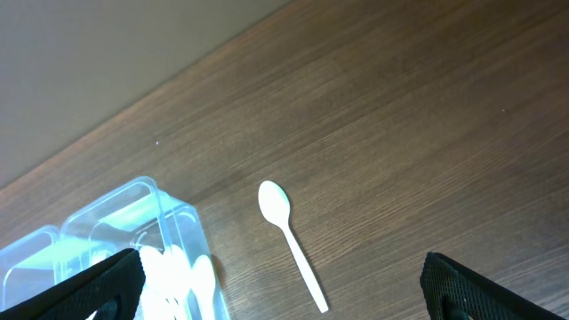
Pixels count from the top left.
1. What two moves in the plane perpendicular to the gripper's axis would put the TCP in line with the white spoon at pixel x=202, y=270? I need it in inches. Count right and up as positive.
-4, -8
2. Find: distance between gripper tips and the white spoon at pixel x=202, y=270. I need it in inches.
12
